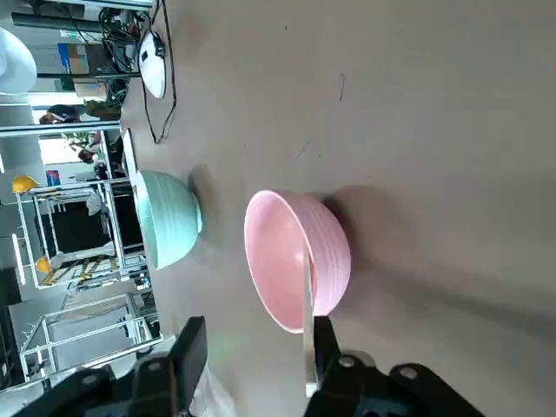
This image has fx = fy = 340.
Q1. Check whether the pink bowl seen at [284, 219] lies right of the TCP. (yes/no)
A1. yes

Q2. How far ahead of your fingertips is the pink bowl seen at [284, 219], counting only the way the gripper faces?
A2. about 0.170 m

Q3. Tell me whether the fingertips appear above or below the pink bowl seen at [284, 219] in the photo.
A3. below

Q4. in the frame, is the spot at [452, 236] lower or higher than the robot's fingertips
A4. higher

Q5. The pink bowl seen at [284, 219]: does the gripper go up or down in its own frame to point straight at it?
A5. up

